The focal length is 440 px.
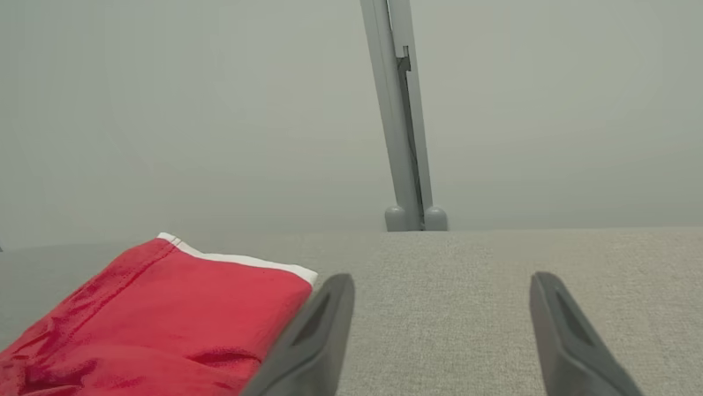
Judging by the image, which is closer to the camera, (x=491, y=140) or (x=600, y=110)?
(x=600, y=110)

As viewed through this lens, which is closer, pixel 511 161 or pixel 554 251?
pixel 554 251

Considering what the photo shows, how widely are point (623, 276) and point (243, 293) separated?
0.966 ft

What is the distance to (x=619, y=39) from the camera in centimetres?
56.0

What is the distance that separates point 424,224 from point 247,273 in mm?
507

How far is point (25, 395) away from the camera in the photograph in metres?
0.252

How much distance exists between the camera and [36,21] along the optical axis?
2.756ft

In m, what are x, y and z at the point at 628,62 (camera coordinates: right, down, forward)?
(0.383, -0.193, 0.567)

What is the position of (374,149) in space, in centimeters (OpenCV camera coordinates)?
(4.1, -8.2, 76.4)

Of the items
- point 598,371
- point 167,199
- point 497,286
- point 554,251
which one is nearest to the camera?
point 598,371

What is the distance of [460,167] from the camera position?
0.720 m

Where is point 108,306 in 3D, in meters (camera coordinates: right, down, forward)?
(-0.161, 0.074, 0.318)

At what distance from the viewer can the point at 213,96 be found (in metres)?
0.809

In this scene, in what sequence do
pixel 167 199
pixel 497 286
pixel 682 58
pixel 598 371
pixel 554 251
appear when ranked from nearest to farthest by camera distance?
pixel 598 371, pixel 497 286, pixel 554 251, pixel 682 58, pixel 167 199

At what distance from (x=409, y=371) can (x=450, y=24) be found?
1.710ft

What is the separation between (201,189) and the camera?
0.908m

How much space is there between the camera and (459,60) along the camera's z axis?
0.648 meters

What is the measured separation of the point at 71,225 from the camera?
3.450ft

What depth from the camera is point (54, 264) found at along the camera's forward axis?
1.808ft

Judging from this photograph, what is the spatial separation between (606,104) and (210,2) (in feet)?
2.014

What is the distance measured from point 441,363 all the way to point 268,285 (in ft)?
0.449

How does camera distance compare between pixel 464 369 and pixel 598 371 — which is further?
pixel 464 369

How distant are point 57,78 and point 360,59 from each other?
1.809 ft
